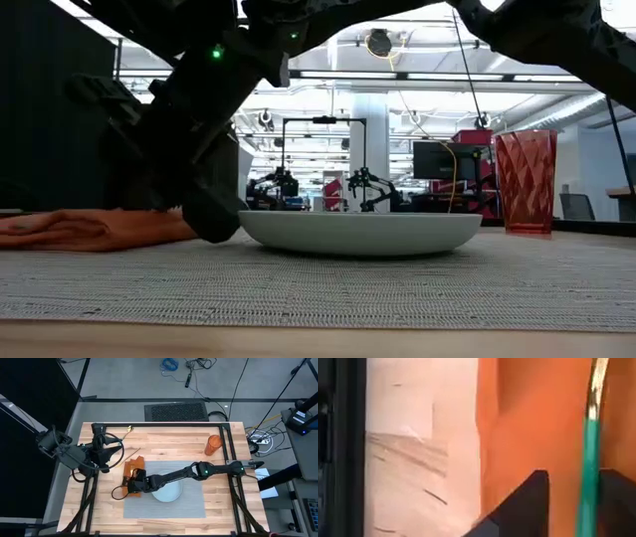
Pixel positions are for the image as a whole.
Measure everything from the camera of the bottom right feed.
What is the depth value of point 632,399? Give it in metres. 0.105 metres
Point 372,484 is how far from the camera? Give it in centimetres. 28.5 centimetres
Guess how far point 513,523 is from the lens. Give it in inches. 2.8 inches
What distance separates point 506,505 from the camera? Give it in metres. 0.081 metres
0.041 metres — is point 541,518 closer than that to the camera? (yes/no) no
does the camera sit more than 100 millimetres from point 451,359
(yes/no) yes
